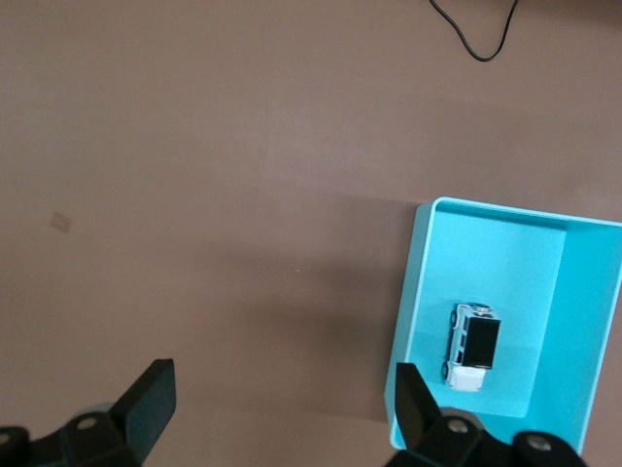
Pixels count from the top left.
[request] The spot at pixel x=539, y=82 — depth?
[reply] 20.5 inches
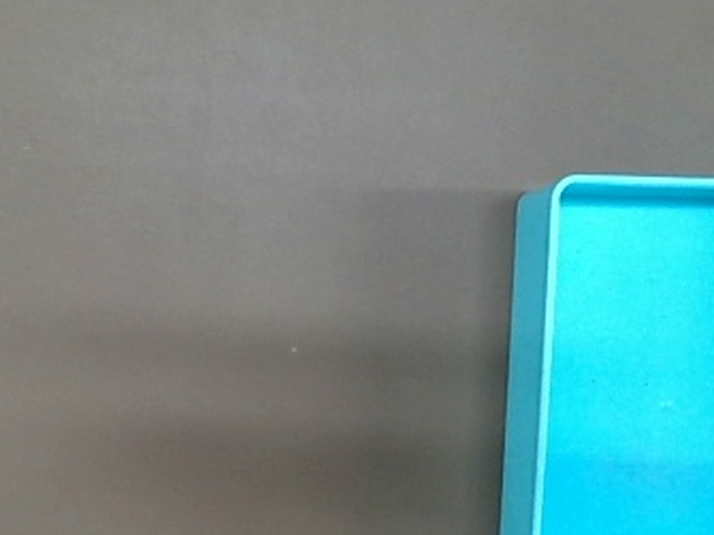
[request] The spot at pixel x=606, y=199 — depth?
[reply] 23.8 inches
